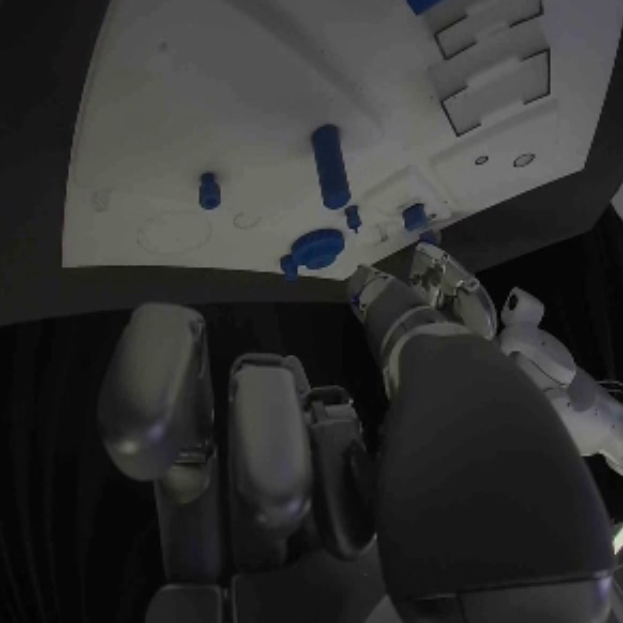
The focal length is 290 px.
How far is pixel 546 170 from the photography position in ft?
0.796

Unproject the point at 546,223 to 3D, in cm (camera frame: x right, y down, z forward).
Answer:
(43.0, -15.4, 42.0)

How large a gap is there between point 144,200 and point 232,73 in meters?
0.106

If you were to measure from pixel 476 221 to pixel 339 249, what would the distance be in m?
0.217

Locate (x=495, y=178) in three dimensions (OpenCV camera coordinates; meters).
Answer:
(0.185, -0.121, 0.255)

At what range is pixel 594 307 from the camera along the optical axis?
77.3 cm

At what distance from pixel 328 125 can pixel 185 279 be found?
0.239 m

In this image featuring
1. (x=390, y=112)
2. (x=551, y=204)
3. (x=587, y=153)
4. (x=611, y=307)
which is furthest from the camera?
(x=611, y=307)

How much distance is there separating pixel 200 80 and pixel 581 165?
0.388 m

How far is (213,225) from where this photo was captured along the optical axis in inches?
9.65

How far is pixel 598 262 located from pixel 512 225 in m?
0.844

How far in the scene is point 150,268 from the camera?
275 mm

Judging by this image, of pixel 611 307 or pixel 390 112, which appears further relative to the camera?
pixel 611 307

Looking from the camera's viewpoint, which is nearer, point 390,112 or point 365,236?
point 390,112

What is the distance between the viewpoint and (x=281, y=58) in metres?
0.113

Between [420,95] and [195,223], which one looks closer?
[420,95]

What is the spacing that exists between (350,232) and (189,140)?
0.222m

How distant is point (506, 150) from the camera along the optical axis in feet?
0.675

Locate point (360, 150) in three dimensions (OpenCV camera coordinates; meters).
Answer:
(0.029, -0.087, 0.183)

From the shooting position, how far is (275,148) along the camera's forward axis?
165mm

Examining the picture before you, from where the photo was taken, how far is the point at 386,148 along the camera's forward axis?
206 millimetres

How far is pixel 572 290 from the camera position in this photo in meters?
0.849

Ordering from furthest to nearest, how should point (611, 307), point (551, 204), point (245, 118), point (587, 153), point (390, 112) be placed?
point (611, 307), point (551, 204), point (587, 153), point (390, 112), point (245, 118)
